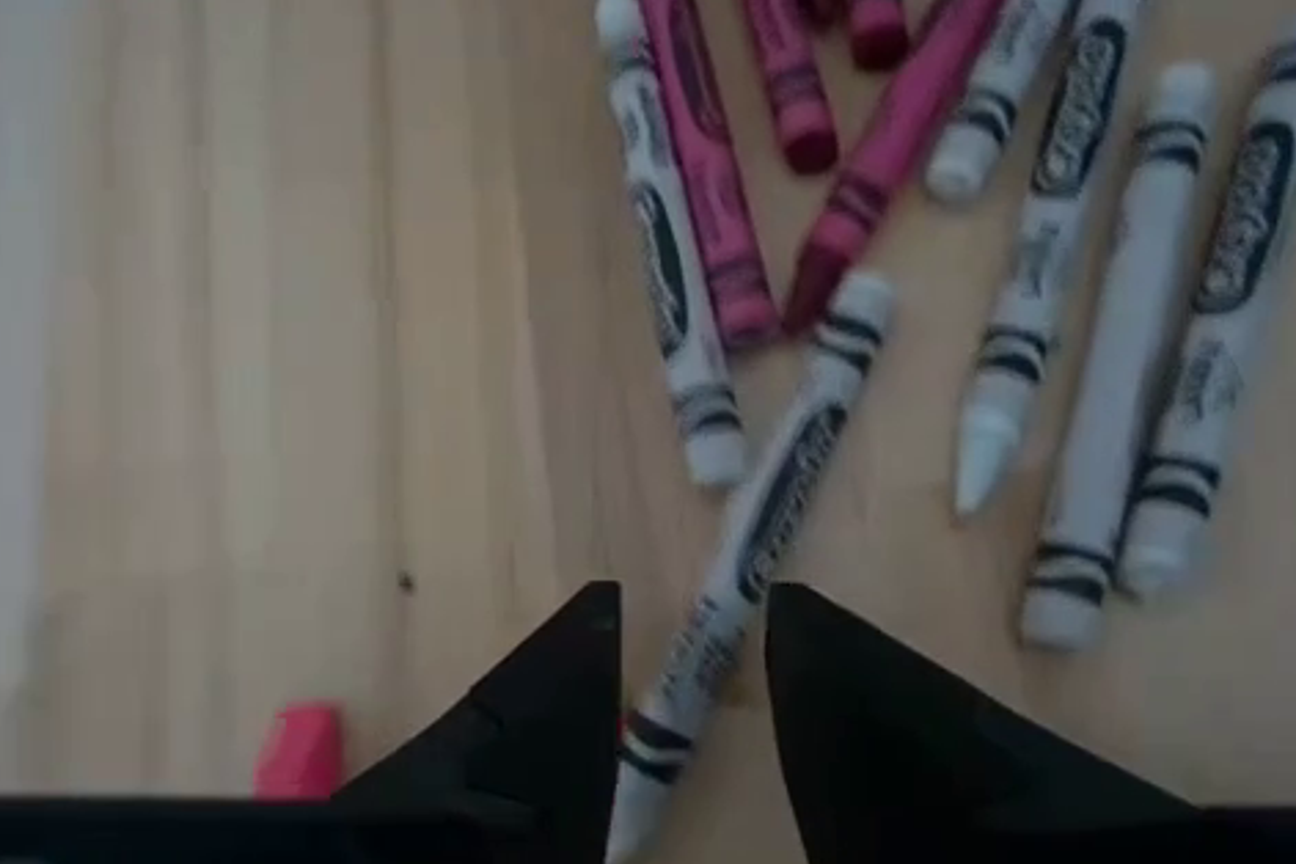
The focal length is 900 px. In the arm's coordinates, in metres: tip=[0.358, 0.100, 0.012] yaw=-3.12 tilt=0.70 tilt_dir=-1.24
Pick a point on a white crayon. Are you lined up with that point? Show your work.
White crayon: pixel (1280, 138)
Spot straight below the gripper: (714, 635)
Error right in the picture ≈ 0.077 m
Error up in the picture ≈ 0.061 m
Picture right, in the arm's axes = (cos(yaw), sin(yaw)) = (cos(-3.12), sin(-3.12)) = (-1.000, -0.022)
Picture up, in the arm's axes = (-sin(yaw), cos(yaw)) = (0.022, -1.000)
Move = error right · picture right + error up · picture up = 0.077 · (-1.000, -0.022) + 0.061 · (0.022, -1.000) = (-0.076, -0.063) m
Goal = tip + move = (0.358, 0.100) + (-0.076, -0.063) = (0.282, 0.037) m
Distance to move = √((-0.076)² + (-0.063)²) = 0.099 m
Lined up (within 0.02 m)? 0.099 ≥ 0.02, so no
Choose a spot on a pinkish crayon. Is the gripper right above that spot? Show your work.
Pinkish crayon: pixel (747, 317)
Spot straight below the gripper: (714, 635)
Error right in the picture ≈ 0.007 m
Error up in the picture ≈ 0.044 m
Picture right, in the arm's axes = (cos(yaw), sin(yaw)) = (cos(-3.12), sin(-3.12)) = (-1.000, -0.022)
Picture up, in the arm's axes = (-sin(yaw), cos(yaw)) = (0.022, -1.000)
Move = error right · picture right + error up · picture up = 0.007 · (-1.000, -0.022) + 0.044 · (0.022, -1.000) = (-0.006, -0.044) m
Goal = tip + move = (0.358, 0.100) + (-0.006, -0.044) = (0.352, 0.056) m
Distance to move = √((-0.006)² + (-0.044)²) = 0.044 m
Lined up (within 0.02 m)? 0.044 ≥ 0.02, so no
